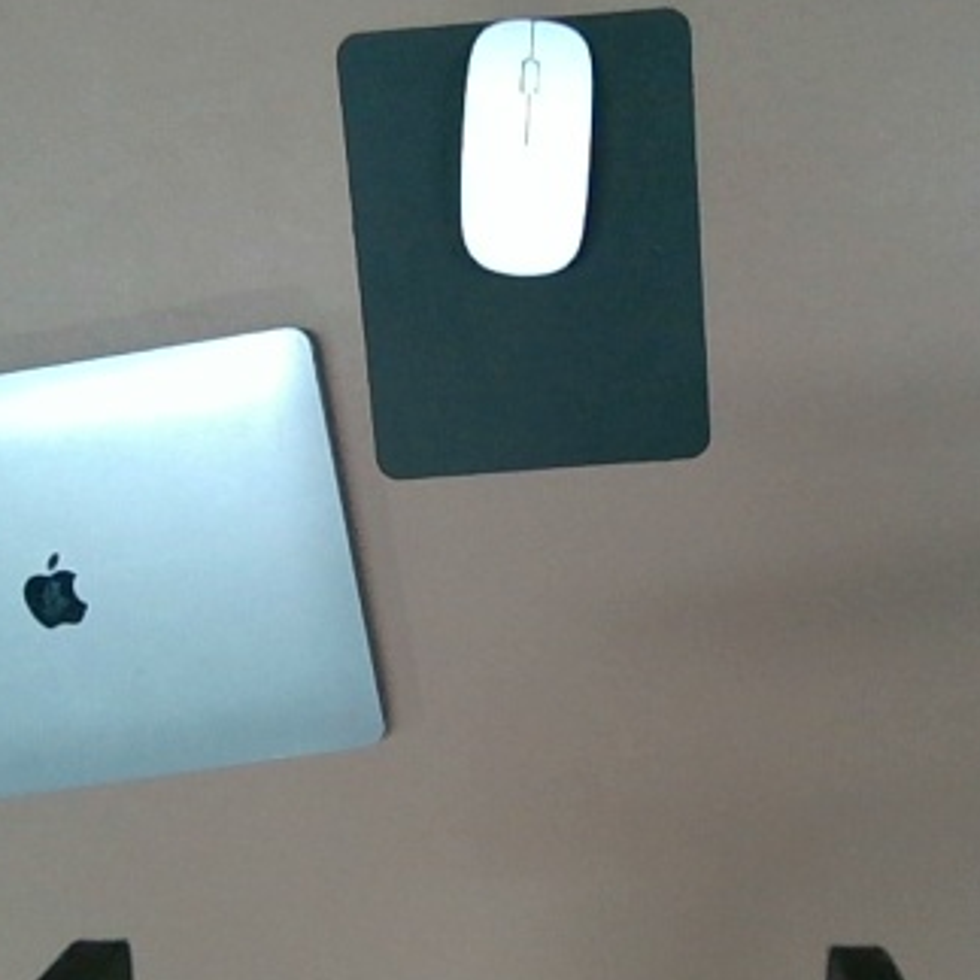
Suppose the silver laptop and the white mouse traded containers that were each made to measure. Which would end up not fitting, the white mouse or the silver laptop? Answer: the silver laptop
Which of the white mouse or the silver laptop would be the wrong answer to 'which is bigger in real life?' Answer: the white mouse
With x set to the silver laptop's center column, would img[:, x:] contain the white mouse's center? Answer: yes
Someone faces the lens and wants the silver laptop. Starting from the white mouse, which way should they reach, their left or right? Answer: right
